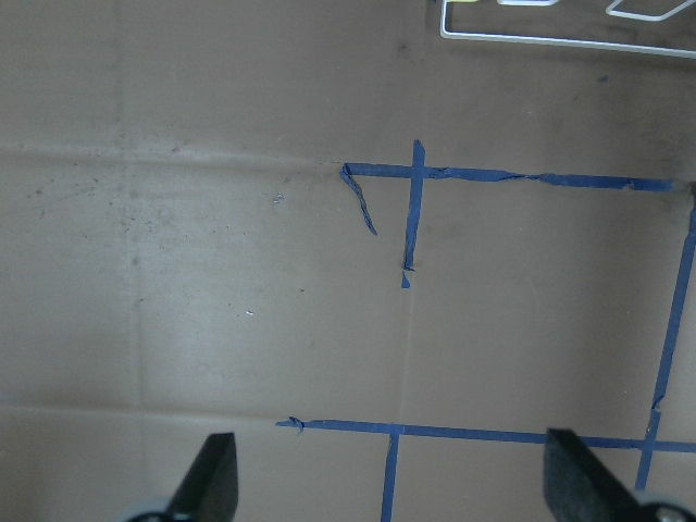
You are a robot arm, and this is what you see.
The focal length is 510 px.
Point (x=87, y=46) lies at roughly 41.5 cm from the camera.
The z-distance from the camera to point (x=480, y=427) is 47.7 cm.
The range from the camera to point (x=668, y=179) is 42.3 cm.
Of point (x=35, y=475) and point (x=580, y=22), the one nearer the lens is point (x=580, y=22).
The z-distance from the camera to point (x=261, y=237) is 44.5 cm.
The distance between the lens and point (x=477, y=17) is 40.0 cm.
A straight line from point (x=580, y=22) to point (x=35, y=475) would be 65.0 cm long.
